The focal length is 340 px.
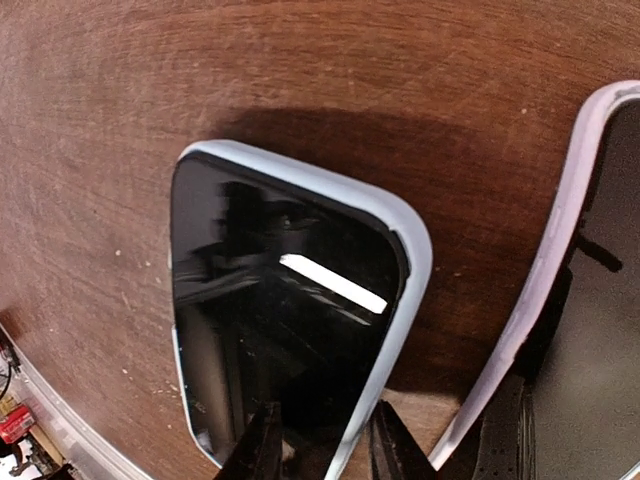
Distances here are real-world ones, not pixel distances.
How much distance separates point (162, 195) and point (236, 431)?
92 millimetres

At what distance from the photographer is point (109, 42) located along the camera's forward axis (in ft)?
0.33

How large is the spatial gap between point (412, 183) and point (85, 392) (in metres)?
0.32

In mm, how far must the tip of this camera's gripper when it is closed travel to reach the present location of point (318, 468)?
20

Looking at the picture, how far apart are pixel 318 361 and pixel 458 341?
4.0cm

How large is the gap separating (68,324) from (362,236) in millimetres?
240

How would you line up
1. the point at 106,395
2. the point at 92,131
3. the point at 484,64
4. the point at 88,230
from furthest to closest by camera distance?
the point at 106,395
the point at 88,230
the point at 92,131
the point at 484,64

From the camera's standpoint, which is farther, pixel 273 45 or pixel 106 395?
pixel 106 395

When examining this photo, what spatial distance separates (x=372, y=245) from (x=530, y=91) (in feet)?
0.17

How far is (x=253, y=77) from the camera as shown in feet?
0.28

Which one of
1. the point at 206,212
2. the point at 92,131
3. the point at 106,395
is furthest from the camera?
the point at 106,395

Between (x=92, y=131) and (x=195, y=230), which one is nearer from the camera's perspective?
(x=195, y=230)

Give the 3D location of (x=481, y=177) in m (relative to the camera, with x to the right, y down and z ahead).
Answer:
(0.036, -0.014, 0.072)

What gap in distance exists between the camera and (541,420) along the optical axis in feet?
0.27

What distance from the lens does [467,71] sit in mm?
66

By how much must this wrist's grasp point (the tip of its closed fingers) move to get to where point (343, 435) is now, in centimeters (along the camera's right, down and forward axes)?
(0.3, 0.0, -0.9)

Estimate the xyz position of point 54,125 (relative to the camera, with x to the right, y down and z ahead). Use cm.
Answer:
(-14.0, -5.8, 13.0)

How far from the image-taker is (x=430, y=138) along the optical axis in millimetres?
74

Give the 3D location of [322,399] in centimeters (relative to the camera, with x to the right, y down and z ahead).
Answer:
(-0.1, 4.3, 8.3)

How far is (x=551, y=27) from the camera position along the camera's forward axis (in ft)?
0.18

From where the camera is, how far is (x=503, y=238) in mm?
74

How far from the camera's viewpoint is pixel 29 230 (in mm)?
178

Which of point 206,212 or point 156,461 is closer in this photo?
point 206,212

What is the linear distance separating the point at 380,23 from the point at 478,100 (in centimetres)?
2.9

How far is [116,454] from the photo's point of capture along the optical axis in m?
0.27

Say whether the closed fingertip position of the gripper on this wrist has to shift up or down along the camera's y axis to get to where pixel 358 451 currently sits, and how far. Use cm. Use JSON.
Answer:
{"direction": "down", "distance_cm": 3.2}

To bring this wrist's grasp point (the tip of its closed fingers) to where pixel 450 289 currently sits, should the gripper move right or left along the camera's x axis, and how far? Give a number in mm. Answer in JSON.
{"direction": "right", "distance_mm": 31}
